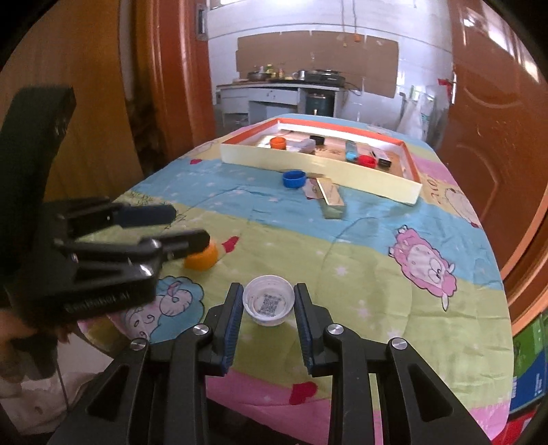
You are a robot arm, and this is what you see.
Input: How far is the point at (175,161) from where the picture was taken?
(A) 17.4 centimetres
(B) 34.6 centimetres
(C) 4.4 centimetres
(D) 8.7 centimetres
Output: (B) 34.6 centimetres
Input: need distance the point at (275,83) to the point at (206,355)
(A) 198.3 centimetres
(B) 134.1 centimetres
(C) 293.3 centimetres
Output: (A) 198.3 centimetres
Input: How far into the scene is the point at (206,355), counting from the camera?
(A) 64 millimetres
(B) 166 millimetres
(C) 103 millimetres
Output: (A) 64 millimetres
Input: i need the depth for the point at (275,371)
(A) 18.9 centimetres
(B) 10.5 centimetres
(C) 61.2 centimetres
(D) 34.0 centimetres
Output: (B) 10.5 centimetres
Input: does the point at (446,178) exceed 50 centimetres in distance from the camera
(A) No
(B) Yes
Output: (A) No
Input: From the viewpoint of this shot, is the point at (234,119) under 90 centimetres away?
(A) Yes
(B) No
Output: (B) No
